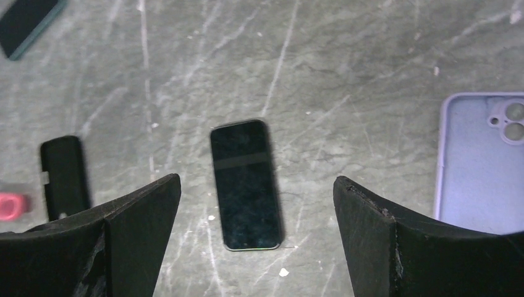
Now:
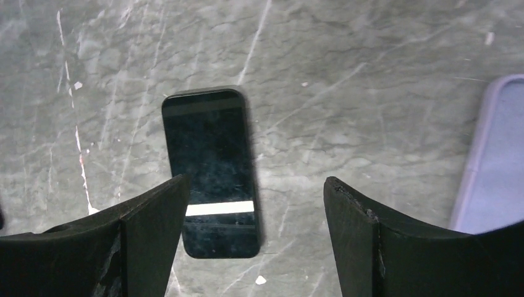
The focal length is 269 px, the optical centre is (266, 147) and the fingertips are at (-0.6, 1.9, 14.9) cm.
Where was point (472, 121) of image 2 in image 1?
[436, 130]
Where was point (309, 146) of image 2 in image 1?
[315, 158]
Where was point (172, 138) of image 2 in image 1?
[216, 156]
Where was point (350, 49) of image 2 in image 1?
[338, 86]
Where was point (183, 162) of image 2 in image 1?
[223, 174]
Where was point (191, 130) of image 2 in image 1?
[229, 150]
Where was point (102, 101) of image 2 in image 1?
[169, 135]
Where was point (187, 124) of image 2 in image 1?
[226, 146]
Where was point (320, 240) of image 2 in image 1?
[329, 234]
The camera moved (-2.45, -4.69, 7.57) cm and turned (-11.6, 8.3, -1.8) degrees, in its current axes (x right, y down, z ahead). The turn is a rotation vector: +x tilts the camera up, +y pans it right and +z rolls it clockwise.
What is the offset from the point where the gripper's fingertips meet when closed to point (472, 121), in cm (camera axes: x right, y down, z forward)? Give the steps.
Same point in image 1: (436, 130)
Lens distortion: small
Without the rotation = (436, 130) rotated by (11.6, -8.3, 1.8) degrees = (391, 82)
Disparity in x = 391 - 472 = -81 px
Pixels from centre = 391 - 266 = 125 px
Depth = (focal length * move right - pixels from centre * move ahead) / disparity = (269 * (-2.45) - 125 * 7.57) / (-81) = (-659.05 - 946.25) / (-81) = -1605.3 / (-81) = 19.8 cm
Right of the camera = (x - centre x) * depth / focal length = (472 - 266) * 19.8 / 269 = 15.2 cm
Down from the camera = (y - centre y) * depth / focal length = (121 - 147) * 19.8 / 269 = -1.9 cm
From the fingertips = (right, down, depth) - fingertips = (15.2, -1.9, 19.8) - (-0.6, 1.9, 14.9) = (15.8, -3.8, 4.9) cm
Between the fingers? no
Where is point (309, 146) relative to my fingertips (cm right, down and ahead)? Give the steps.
Same point in image 1: (315, 158)
Lens distortion: small
Without the rotation = (315, 158) rotated by (11.6, -8.3, 1.8) degrees = (276, 104)
Disparity in y = 104 - 146 = -42 px
Pixels from centre = 104 - 147 = -43 px
Depth = (focal length * move down - pixels from centre * move ahead) / disparity = (269 * (-4.69) - (-43) * 7.57) / (-42) = (-1261.61 - (-325.51)) / (-42) = -936.1 / (-42) = 22.3 cm
Right of the camera = (x - centre x) * depth / focal length = (309 - 266) * 22.3 / 269 = 3.6 cm
Down from the camera = (y - centre y) * depth / focal length = (146 - 147) * 22.3 / 269 = -0.1 cm
From the fingertips = (right, down, depth) - fingertips = (3.6, -0.1, 22.3) - (-0.6, 1.9, 14.9) = (4.2, -2.0, 7.4) cm
Between the fingers? no
